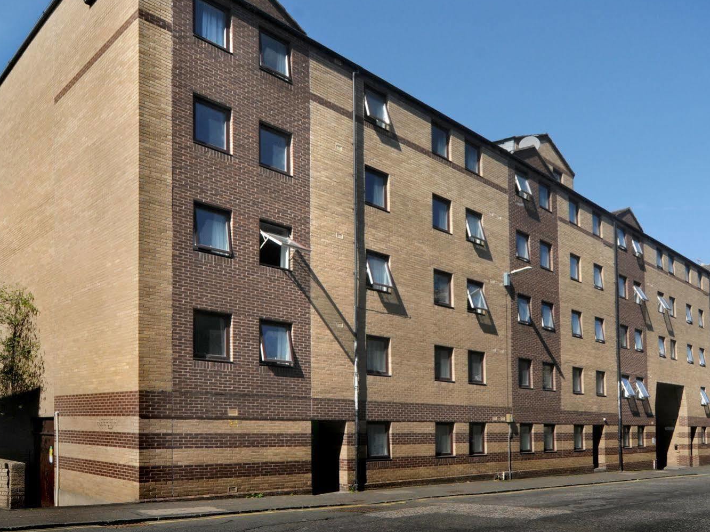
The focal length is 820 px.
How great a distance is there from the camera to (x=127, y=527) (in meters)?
14.4

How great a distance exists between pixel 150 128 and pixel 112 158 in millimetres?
1595

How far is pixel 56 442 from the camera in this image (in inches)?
891

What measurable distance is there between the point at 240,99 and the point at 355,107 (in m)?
4.83

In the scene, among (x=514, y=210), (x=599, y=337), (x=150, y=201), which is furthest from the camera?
(x=599, y=337)

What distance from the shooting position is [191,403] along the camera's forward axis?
64.6 ft

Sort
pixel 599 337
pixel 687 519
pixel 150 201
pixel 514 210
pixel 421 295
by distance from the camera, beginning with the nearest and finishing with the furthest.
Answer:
pixel 687 519 → pixel 150 201 → pixel 421 295 → pixel 514 210 → pixel 599 337

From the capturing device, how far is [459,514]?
54.1ft

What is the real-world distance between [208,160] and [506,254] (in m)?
16.0

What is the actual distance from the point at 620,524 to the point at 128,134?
45.7ft

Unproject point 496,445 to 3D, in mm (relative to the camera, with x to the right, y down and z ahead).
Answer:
(5351, 6799, 31005)

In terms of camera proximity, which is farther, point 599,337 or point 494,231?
point 599,337

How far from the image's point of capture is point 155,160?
65.0 feet

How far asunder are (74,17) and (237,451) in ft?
43.4

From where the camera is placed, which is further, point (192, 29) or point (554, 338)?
point (554, 338)

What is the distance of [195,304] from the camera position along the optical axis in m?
20.2

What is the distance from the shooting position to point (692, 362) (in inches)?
2075

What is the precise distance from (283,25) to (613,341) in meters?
26.4

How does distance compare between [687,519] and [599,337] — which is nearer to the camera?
[687,519]

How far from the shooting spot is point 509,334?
3275 cm

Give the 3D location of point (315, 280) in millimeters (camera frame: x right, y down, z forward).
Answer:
(-1114, 418, 23541)

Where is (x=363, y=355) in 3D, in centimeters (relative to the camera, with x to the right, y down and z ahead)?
(28, 271, 2512)

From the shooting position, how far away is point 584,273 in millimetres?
40236
